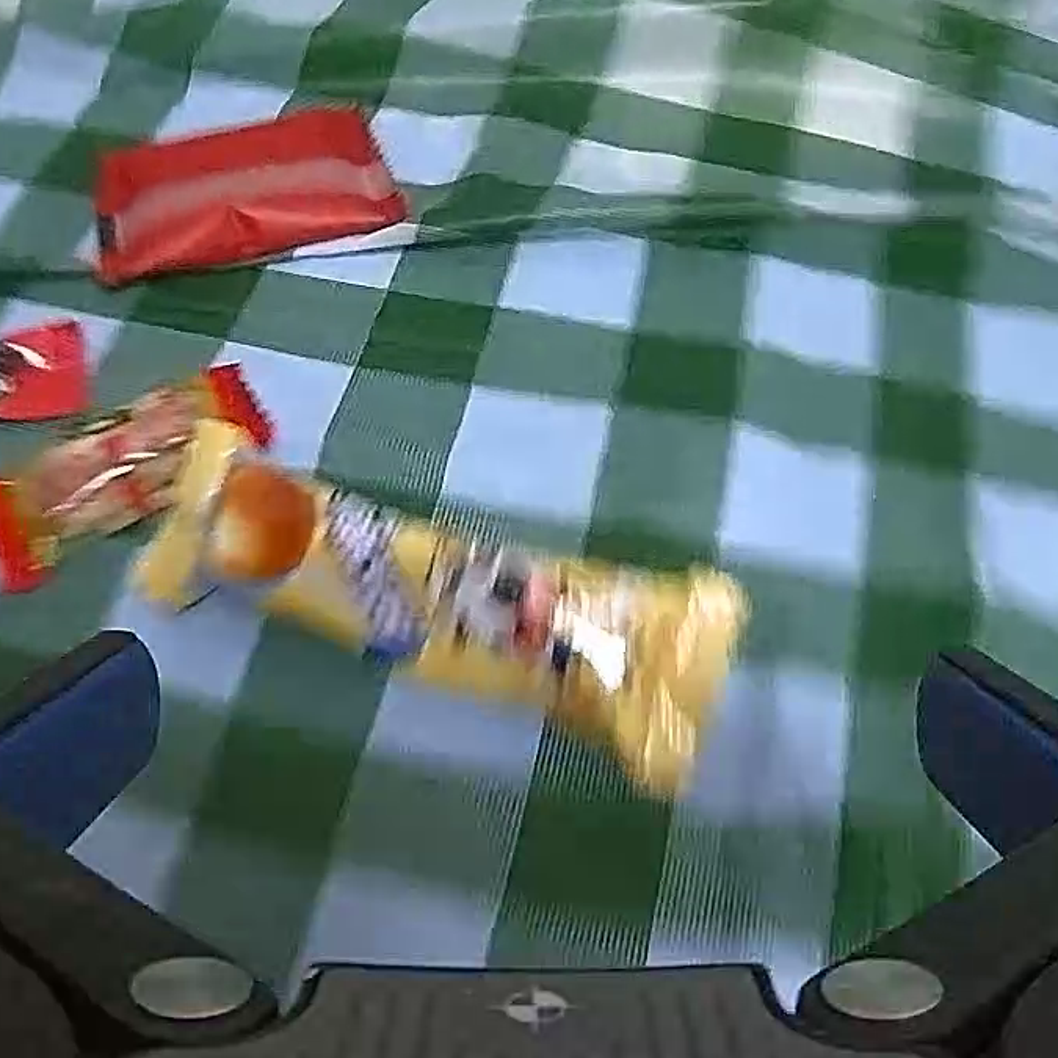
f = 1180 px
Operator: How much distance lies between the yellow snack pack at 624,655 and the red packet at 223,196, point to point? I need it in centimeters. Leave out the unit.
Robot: 16.4
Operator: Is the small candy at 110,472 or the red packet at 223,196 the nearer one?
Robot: small candy
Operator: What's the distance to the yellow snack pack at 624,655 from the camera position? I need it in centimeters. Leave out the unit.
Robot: 22.3
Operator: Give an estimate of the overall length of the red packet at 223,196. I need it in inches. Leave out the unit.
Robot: 3.1
